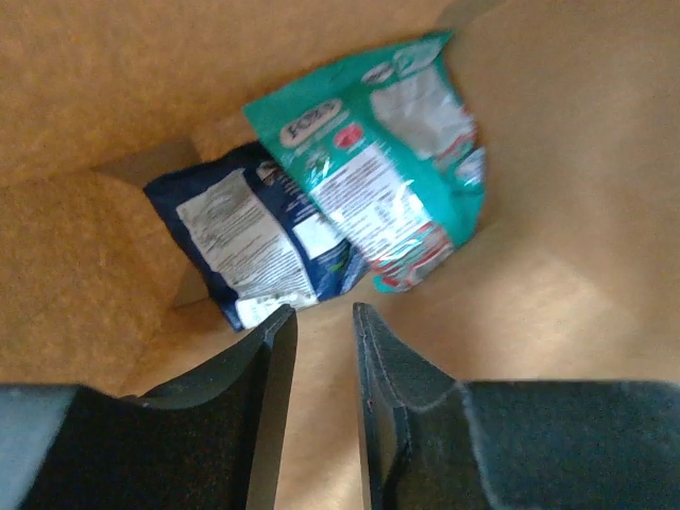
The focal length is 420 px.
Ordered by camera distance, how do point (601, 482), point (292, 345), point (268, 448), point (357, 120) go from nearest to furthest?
1. point (601, 482)
2. point (268, 448)
3. point (292, 345)
4. point (357, 120)

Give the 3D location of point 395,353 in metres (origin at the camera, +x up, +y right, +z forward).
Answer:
(-0.021, 0.012, 0.096)

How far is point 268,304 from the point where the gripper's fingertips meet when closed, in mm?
148

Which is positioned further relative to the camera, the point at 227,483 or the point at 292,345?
the point at 292,345

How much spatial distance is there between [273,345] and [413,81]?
20.6cm

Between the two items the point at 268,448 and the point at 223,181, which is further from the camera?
the point at 223,181

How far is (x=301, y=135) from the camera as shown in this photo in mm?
256

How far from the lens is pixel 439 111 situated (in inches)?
10.05

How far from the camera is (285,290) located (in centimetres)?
28.5

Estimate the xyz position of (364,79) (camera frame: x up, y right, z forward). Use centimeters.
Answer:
(11.0, 1.3, 25.2)

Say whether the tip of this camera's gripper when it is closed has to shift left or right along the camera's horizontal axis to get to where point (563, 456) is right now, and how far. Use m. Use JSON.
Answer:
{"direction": "right", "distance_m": 0.023}

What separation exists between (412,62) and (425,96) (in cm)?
2.1

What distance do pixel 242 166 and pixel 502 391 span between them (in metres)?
0.28

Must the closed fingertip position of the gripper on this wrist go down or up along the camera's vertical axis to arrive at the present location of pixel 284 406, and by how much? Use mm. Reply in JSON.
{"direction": "down", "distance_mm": 23}

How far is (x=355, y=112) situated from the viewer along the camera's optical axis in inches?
9.93

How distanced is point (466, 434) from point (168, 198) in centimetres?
29.1

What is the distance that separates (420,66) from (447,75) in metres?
0.02

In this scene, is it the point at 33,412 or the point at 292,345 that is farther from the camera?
the point at 292,345

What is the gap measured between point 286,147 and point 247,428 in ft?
0.68

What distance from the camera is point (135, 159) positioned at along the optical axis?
288 millimetres

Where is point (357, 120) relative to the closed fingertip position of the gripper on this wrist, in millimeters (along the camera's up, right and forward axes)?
(103, 15, 103)

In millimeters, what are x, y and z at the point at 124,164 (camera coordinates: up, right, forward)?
(67, -152, 287)

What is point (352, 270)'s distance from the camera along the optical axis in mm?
285

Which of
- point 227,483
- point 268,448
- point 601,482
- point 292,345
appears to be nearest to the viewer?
point 601,482

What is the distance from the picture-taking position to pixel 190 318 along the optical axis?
0.32 meters

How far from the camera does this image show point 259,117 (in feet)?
0.84

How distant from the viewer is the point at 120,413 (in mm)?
38
